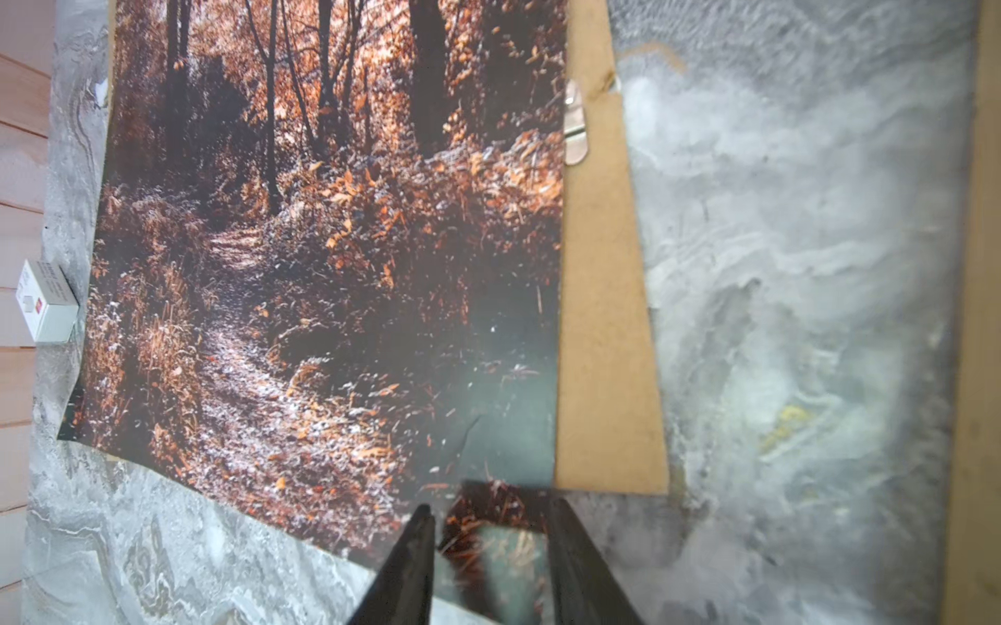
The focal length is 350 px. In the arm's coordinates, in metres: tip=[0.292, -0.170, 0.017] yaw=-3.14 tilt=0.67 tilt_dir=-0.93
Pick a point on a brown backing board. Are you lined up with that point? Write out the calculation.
Brown backing board: pixel (600, 325)
Spot straight below the gripper: (496, 514)
Gap right in the image ≈ 0.029 m
Gap up in the image ≈ 0.050 m
Image right, in the arm's axes = (cos(yaw), sin(yaw)) = (cos(-3.14), sin(-3.14)) = (-1.000, -0.002)
Image up, in the arm's axes = (-sin(yaw), cos(yaw)) = (0.002, -1.000)
Move = gap right × image right + gap up × image up = 0.029 × (-1.000, -0.002) + 0.050 × (0.002, -1.000) = (-0.029, -0.050) m
Target = tip + move = (0.292, -0.170) + (-0.029, -0.050) = (0.263, -0.220) m
Distance to move = √((-0.029)² + (-0.050)²) = 0.058 m
Lined up (within 0.02 m)? 0.058 ≥ 0.02, so no
